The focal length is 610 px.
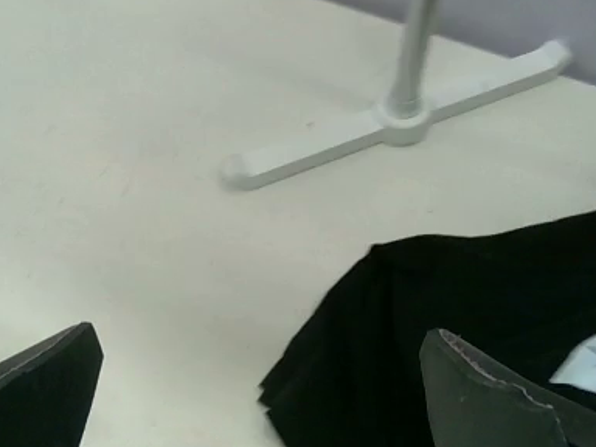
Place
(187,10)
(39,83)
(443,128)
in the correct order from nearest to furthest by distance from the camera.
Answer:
1. (443,128)
2. (39,83)
3. (187,10)

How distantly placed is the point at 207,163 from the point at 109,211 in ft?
0.35

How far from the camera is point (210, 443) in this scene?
47.8 centimetres

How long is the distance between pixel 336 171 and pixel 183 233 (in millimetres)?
160

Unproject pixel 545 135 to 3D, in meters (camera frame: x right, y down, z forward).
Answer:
(0.247, -0.087, 0.619)

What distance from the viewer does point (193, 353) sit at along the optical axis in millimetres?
517

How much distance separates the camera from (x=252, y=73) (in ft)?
2.21

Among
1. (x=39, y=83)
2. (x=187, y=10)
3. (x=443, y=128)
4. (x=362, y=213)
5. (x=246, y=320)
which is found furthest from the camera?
(x=187, y=10)

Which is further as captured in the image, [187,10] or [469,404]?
[187,10]

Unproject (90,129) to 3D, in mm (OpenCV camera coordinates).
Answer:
(-218, -98, 642)

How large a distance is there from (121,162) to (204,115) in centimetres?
9.8

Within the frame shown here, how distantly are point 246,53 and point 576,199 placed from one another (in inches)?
14.78

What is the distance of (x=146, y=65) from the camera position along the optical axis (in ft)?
2.24

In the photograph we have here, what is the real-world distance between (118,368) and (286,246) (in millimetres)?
185

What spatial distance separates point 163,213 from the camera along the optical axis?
0.59 meters

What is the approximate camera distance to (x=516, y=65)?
2.099 ft

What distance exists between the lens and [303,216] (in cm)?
58.2

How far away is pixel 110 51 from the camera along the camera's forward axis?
27.34 inches

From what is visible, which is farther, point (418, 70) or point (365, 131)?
point (365, 131)

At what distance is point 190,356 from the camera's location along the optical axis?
1.691 feet

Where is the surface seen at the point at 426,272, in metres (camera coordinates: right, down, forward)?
(0.112, 0.044, 0.537)

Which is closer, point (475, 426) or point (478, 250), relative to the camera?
point (475, 426)

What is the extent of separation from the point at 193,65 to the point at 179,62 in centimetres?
1.7
